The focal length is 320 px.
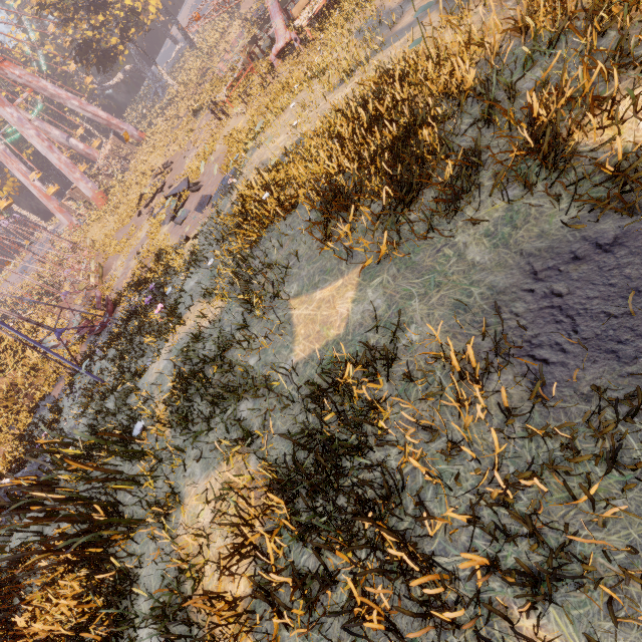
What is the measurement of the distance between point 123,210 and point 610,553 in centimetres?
3868

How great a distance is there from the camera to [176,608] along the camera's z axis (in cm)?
390

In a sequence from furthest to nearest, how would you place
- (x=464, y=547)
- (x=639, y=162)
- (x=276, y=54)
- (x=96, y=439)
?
(x=276, y=54)
(x=96, y=439)
(x=639, y=162)
(x=464, y=547)

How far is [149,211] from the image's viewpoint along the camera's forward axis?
74.5 ft

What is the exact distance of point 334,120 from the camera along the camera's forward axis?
723 cm

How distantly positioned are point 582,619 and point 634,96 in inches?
179

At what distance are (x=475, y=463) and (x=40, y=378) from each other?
24.2 meters

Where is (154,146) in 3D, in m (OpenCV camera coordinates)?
(-18.63, -19.54, 36.03)

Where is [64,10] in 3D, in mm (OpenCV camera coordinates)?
(-29118, -35272, 36469)

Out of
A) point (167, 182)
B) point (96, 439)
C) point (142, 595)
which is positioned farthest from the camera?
point (167, 182)

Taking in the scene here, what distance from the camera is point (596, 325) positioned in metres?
2.67

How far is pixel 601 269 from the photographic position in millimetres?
2857

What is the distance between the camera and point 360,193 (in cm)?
524

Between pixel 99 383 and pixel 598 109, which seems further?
pixel 99 383

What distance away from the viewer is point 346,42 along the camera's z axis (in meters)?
11.1

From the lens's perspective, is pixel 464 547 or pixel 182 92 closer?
pixel 464 547

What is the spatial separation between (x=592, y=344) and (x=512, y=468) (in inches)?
47.6

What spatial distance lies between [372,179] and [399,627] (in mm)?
5259

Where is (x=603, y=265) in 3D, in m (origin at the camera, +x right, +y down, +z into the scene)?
(2.52, -0.50, 2.86)

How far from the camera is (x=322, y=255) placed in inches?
214

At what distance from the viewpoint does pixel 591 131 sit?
3506mm

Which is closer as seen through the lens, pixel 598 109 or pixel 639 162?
pixel 639 162

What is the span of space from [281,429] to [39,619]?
17.3 ft
